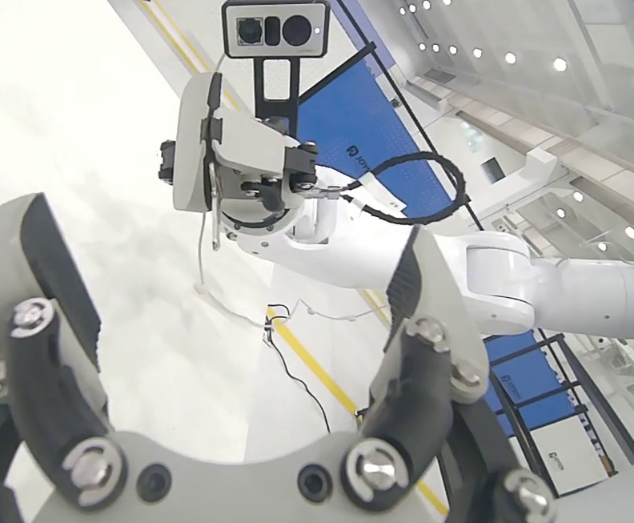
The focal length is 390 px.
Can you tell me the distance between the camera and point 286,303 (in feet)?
7.432

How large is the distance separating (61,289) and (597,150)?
6.322m

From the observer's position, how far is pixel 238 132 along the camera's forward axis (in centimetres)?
14.7

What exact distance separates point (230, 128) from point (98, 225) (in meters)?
0.216

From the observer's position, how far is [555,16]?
438.8 centimetres

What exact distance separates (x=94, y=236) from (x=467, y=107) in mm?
6668

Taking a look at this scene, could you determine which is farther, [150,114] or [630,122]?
[630,122]

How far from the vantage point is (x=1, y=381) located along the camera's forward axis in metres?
0.070

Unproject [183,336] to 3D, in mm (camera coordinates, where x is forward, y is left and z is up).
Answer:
(348, 122, -71)

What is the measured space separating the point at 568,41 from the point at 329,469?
19.189 feet

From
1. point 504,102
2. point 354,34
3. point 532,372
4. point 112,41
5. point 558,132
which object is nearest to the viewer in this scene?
point 112,41

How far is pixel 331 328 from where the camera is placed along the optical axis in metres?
2.751

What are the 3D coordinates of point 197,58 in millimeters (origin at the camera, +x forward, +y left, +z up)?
(2648, 882, 1538)

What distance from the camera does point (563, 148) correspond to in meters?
5.254

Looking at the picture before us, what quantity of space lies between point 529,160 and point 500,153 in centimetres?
59.0

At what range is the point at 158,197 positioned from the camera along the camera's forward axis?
0.402 meters

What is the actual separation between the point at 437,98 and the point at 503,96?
35.49 inches

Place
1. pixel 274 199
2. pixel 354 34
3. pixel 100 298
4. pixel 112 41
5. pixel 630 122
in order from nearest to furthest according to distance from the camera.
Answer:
1. pixel 274 199
2. pixel 100 298
3. pixel 112 41
4. pixel 354 34
5. pixel 630 122

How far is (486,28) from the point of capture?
5326mm

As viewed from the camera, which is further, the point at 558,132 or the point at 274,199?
the point at 558,132

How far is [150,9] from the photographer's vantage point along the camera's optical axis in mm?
2467

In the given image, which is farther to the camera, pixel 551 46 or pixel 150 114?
pixel 551 46

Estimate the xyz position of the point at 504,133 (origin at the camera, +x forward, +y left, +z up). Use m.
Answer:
(5.642, -2.594, 1.784)
